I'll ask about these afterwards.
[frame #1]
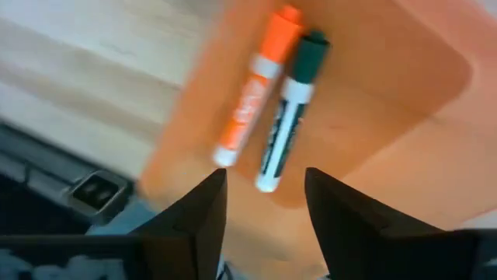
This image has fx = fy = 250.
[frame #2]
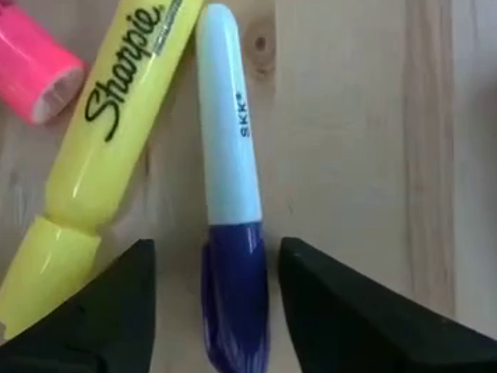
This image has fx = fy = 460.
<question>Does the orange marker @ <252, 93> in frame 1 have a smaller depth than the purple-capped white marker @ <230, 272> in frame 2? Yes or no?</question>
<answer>No</answer>
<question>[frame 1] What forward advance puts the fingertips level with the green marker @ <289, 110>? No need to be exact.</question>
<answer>6 cm</answer>
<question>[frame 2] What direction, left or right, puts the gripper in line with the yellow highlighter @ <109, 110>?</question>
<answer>Left</answer>
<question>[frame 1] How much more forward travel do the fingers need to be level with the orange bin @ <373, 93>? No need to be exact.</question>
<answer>6 cm</answer>
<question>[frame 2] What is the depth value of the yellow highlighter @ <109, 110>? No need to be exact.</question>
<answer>9 cm</answer>
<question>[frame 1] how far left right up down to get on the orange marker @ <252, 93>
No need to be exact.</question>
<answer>Left: 1 cm and up: 3 cm</answer>
